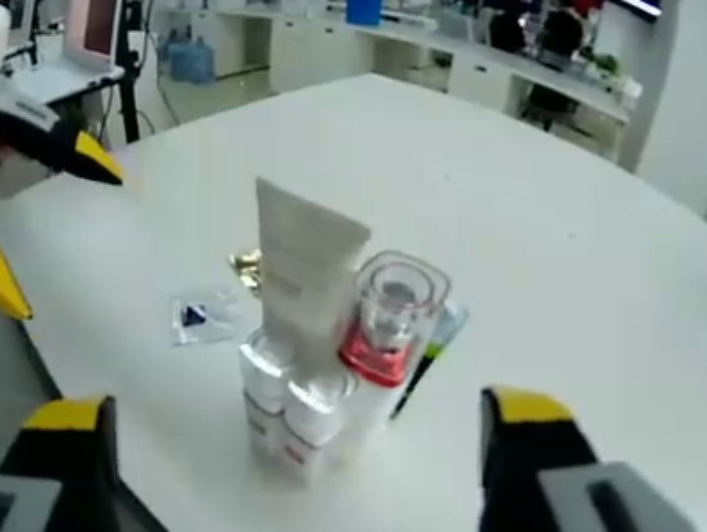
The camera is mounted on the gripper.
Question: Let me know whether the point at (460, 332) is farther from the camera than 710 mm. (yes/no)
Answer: no

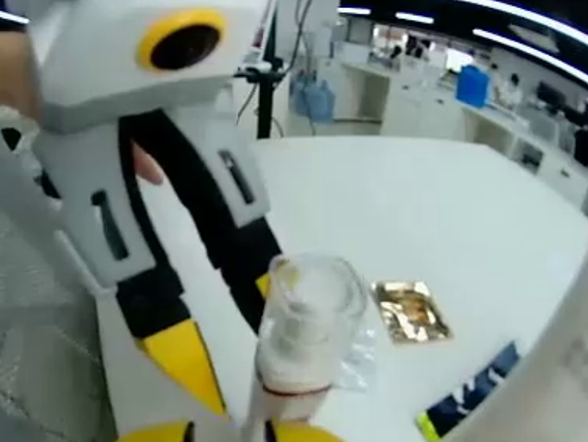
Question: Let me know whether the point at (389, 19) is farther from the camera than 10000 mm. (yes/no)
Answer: no

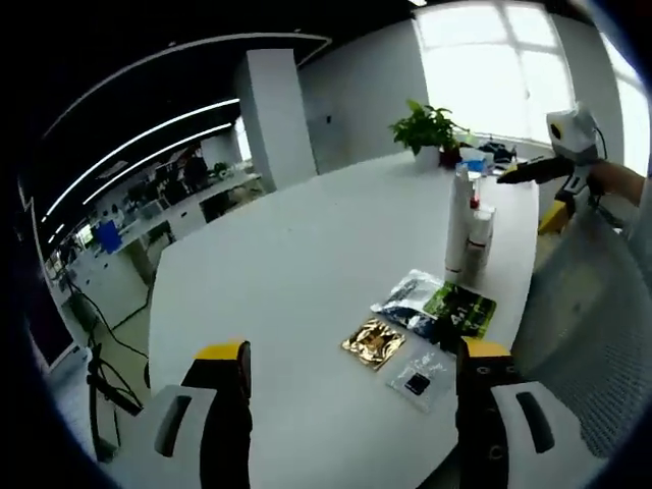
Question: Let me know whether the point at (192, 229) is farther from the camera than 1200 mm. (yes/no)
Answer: yes

